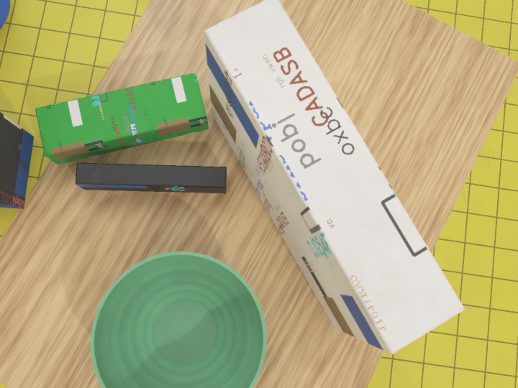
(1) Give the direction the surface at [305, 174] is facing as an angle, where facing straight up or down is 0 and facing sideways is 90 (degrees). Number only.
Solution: 0
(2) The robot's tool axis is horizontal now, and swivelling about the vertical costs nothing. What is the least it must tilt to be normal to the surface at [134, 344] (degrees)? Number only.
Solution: 47
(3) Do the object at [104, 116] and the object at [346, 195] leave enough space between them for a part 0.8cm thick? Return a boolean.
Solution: false
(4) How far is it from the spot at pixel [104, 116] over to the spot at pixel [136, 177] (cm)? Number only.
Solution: 4.5
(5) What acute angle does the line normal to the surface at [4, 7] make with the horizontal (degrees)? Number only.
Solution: 0
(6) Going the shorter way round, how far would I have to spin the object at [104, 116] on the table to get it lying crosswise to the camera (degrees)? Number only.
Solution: 15
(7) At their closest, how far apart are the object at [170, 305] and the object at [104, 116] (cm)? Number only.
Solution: 8.1
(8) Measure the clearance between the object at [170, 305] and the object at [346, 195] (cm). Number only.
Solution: 3.7
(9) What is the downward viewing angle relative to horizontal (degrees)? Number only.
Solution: 80
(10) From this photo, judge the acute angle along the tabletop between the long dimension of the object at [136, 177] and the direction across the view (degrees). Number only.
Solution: 1
